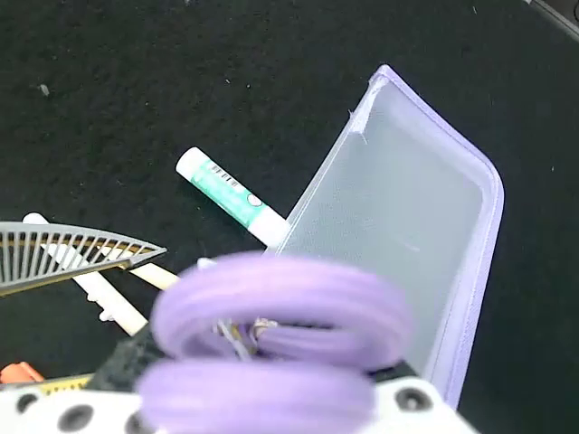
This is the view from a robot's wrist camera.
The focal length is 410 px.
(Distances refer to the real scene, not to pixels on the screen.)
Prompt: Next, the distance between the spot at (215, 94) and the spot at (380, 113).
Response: 12.2 cm

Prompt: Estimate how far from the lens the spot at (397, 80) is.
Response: 31.2 cm

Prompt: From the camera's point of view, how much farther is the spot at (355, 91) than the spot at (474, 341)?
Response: 4.1 cm

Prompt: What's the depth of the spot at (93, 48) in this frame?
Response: 29.9 cm

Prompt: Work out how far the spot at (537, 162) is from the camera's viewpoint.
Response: 30.4 cm

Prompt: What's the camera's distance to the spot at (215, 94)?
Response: 29.8 cm

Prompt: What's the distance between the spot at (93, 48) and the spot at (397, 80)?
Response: 22.6 cm

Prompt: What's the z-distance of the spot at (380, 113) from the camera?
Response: 30.4 cm

